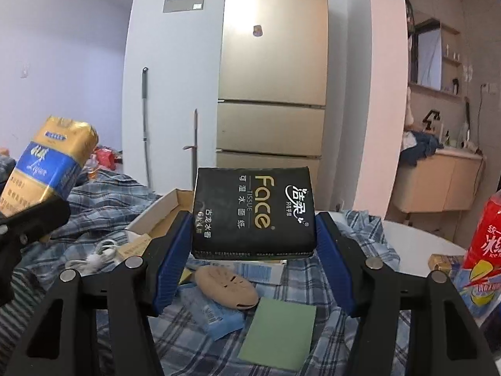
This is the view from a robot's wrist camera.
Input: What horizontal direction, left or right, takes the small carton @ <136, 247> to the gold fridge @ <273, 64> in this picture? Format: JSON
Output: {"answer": "right"}
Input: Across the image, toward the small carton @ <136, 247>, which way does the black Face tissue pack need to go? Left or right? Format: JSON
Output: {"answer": "left"}
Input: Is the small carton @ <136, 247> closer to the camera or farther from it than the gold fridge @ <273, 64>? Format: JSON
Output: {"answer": "closer"}
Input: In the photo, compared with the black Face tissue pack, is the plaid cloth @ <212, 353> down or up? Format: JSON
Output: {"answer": "down"}
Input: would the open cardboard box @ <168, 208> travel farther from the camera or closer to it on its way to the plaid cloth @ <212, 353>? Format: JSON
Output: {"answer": "closer"}
